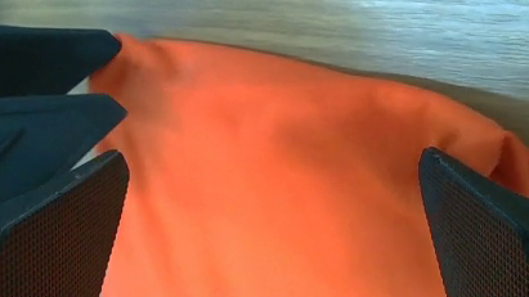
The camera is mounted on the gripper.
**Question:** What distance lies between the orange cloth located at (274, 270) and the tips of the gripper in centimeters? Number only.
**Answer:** 7.0

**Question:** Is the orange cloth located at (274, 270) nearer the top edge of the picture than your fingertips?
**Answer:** no

